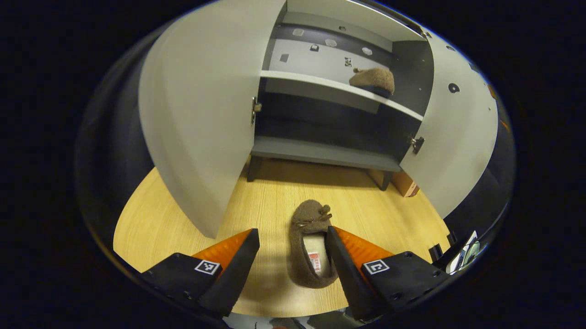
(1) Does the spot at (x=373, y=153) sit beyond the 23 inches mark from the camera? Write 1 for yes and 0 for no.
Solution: 0
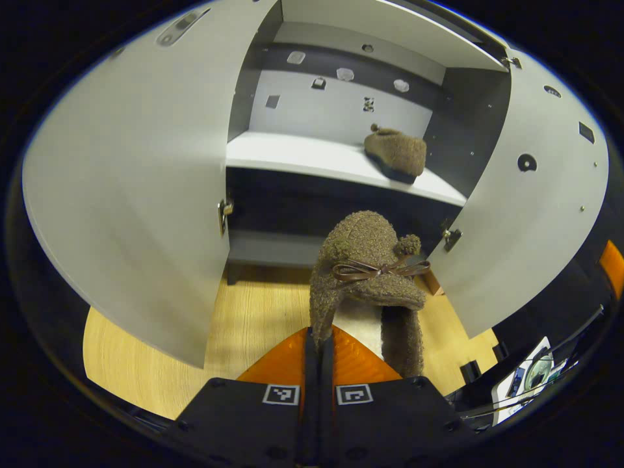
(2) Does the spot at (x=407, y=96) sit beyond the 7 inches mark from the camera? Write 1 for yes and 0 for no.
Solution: 1
